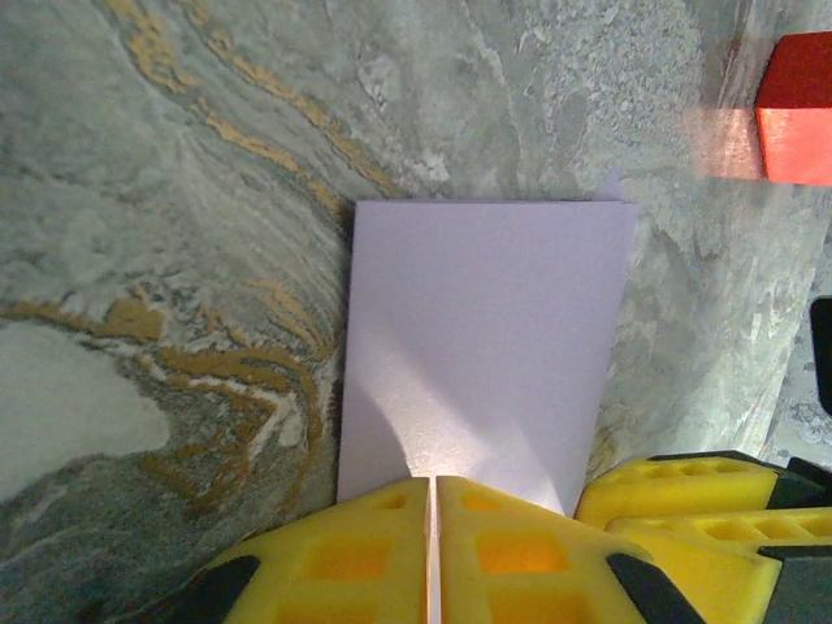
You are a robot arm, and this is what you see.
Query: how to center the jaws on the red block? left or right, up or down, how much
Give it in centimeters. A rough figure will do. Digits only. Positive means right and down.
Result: (13, -7)
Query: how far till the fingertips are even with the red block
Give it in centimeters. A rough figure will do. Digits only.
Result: 13
